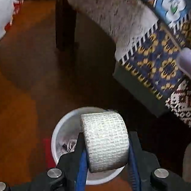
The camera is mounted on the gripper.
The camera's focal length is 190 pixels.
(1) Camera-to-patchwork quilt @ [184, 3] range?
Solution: about 10.4 inches
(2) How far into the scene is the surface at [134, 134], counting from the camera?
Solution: about 4.5 inches
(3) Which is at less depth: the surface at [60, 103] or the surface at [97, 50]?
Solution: the surface at [60, 103]
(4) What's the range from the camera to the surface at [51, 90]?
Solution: about 25.8 inches
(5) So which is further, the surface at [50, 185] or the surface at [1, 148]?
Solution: the surface at [1, 148]
